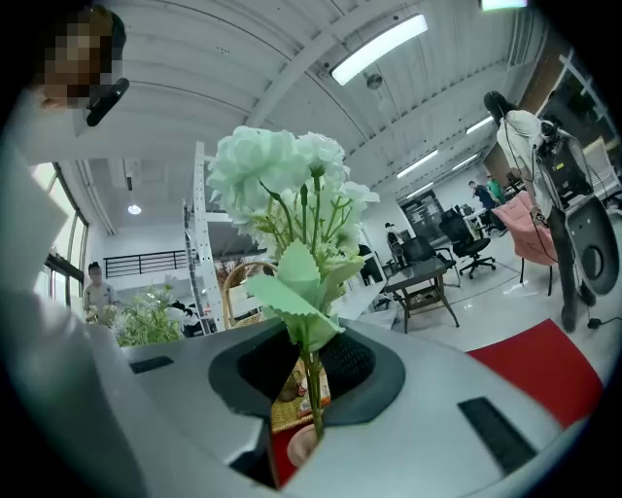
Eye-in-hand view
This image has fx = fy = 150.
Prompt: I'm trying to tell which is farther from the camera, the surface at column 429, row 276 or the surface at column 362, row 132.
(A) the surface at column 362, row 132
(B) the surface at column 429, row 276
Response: (A)

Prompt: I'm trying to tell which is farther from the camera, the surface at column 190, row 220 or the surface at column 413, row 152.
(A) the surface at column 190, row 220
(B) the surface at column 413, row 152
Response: (B)

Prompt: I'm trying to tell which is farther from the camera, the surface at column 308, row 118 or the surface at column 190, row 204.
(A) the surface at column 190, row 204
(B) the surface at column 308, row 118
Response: (B)

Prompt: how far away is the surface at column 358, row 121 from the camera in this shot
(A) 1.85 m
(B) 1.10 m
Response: (A)

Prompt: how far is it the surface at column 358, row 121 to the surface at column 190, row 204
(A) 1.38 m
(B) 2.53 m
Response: (B)

